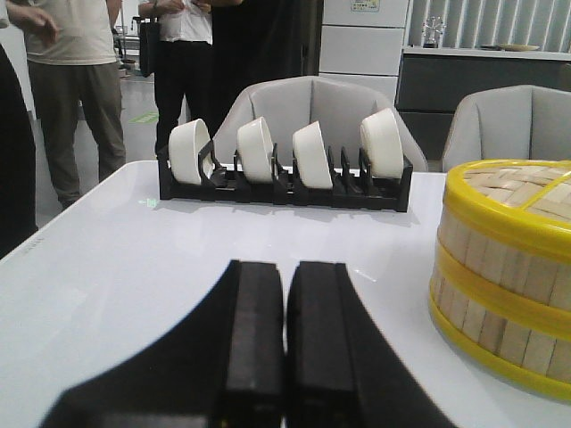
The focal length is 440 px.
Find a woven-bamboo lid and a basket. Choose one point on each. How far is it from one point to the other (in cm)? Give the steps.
Woven-bamboo lid: at (514, 201), depth ≈ 35.5 cm
Basket: at (500, 283), depth ≈ 35.5 cm
Gap across the image ≈ 6.7 cm
Depth gap = 35.5 − 35.5 = 0.0 cm
Straight-line distance = √(gap across the image² + depth gap²) = √(6.7² + 0.0²) = 6.7 cm
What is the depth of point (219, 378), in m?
0.07
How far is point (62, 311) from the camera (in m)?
0.43
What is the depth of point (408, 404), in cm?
6.8
